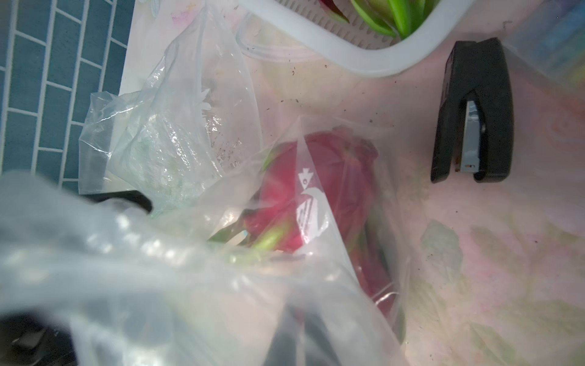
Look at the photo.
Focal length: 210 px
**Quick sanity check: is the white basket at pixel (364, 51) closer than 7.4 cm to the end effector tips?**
no

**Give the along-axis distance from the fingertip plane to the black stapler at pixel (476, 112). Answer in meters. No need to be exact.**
About 0.11 m along the axis.

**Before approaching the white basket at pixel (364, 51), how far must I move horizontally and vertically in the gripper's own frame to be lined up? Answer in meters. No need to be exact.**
The alignment correction needed for the white basket at pixel (364, 51) in the gripper's frame is 0.04 m right and 0.10 m up.

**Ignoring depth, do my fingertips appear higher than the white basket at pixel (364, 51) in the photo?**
No.

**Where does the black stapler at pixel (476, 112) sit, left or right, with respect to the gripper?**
Looks like right.

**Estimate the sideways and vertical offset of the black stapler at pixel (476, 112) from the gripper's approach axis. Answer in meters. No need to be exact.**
The gripper should go 0.14 m right and 0.07 m up.

